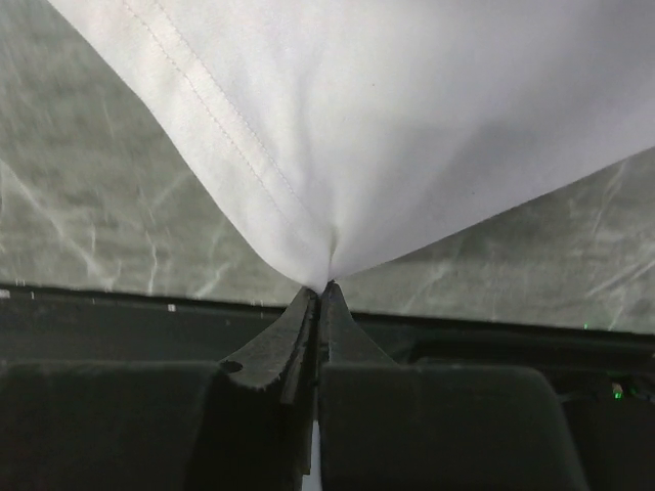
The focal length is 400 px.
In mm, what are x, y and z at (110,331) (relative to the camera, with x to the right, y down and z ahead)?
(-113, 44, 199)

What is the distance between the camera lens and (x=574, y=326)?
0.186 metres

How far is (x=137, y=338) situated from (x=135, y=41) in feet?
0.484

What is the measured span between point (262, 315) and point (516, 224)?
0.117 meters

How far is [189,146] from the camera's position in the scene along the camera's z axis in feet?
0.402

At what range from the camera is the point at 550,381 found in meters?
0.202

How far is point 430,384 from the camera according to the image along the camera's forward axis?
33 mm

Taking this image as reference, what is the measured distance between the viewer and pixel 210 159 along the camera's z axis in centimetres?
12.6

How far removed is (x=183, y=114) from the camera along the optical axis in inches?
4.56

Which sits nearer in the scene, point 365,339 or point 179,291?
point 365,339

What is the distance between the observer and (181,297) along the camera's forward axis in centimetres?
18.4

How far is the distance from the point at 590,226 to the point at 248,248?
0.417 ft

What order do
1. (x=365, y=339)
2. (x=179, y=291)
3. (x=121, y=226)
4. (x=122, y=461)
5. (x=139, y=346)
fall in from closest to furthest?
(x=122, y=461), (x=365, y=339), (x=121, y=226), (x=179, y=291), (x=139, y=346)

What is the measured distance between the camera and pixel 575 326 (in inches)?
7.34

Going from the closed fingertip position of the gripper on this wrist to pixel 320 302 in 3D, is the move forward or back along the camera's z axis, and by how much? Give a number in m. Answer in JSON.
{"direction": "back", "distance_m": 0.027}

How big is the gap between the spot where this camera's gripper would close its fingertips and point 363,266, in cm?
1.9

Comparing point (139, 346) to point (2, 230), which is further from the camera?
point (139, 346)

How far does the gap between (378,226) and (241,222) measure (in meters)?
0.049

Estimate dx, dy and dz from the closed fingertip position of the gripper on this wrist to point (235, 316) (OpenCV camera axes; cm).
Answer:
(-4.2, 1.6, 4.1)

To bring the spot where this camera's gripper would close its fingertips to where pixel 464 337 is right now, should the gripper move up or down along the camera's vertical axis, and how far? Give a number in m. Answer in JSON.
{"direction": "down", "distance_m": 0.027}

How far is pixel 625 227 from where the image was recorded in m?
0.143

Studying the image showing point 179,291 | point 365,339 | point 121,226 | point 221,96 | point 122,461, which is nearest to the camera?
point 122,461

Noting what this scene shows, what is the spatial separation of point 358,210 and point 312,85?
0.141ft

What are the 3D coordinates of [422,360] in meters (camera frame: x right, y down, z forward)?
(0.043, 0.059, 0.201)

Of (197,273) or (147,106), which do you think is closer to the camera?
(147,106)

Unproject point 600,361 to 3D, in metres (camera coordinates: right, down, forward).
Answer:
(0.133, 0.059, 0.200)

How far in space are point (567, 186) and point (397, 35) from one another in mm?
77
